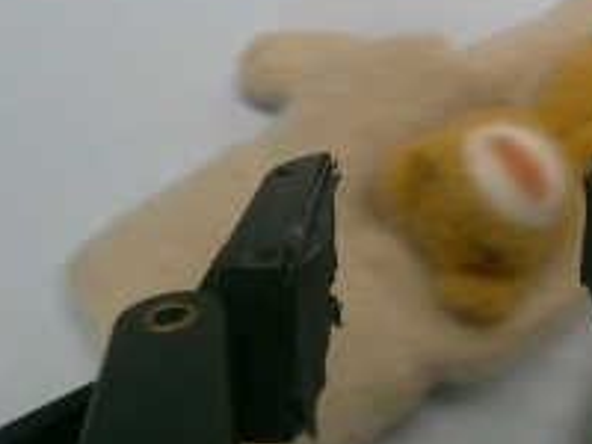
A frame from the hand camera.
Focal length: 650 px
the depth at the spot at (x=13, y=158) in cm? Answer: 18.8 cm
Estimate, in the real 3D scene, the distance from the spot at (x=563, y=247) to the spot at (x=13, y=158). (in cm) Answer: 14.6 cm
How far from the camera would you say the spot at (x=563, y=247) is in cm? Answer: 13.2 cm
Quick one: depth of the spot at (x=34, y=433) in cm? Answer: 6.8 cm
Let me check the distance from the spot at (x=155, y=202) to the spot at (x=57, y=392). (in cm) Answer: 4.6 cm
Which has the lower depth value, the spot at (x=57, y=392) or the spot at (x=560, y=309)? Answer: The spot at (x=560, y=309)
